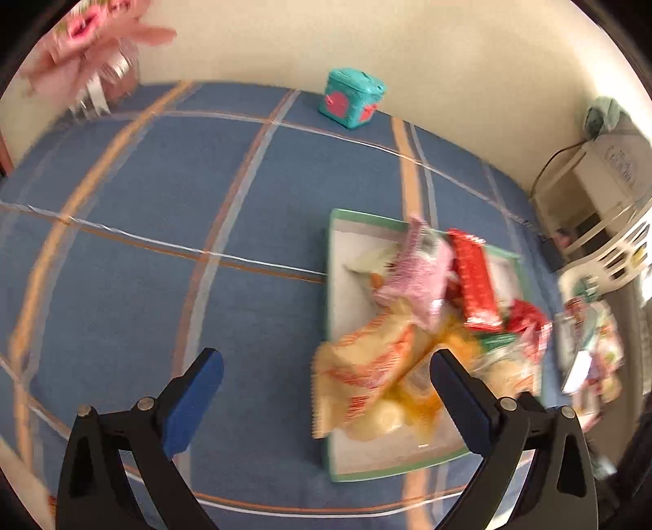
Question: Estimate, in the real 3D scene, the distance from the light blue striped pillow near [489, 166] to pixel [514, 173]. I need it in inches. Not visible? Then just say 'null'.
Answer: null

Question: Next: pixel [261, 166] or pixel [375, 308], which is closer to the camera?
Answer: Pixel [375, 308]

